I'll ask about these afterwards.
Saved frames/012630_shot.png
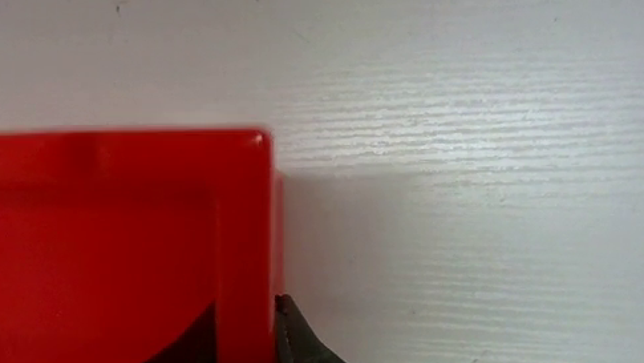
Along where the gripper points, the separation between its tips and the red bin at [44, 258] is 2.8 centimeters.
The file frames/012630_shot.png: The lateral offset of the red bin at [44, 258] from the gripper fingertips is 7.2 centimeters to the left.
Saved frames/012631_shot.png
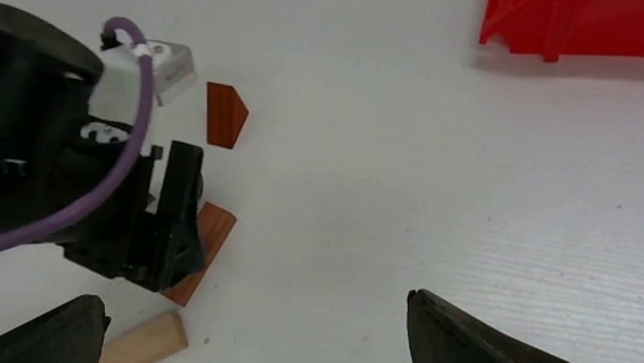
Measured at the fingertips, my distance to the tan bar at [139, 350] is 31.0 centimeters.
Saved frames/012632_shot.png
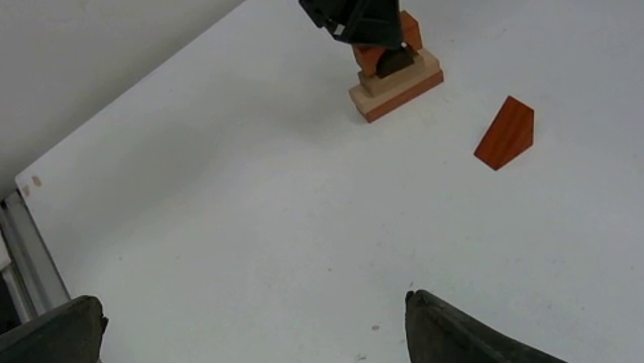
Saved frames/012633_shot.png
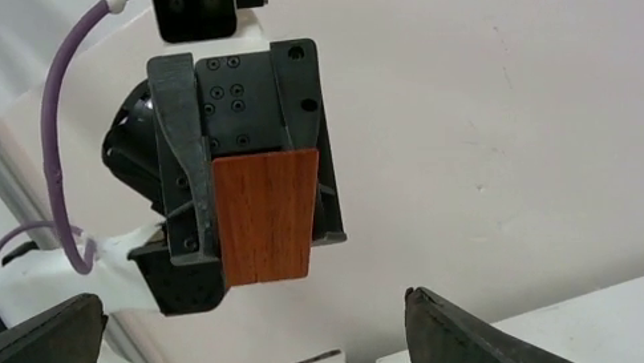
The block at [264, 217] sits 16.8 centimeters from the camera.
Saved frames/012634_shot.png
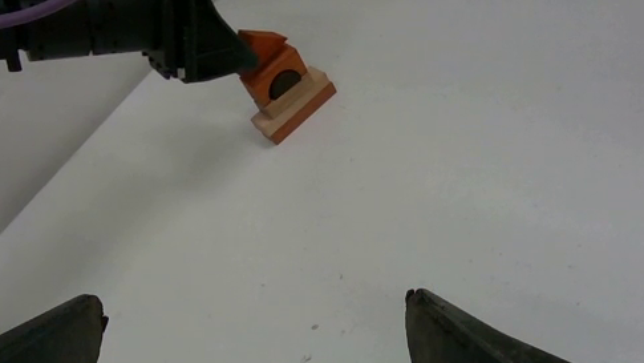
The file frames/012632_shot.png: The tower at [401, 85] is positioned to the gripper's right.
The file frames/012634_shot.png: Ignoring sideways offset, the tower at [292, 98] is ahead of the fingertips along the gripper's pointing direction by 37.9 centimeters.
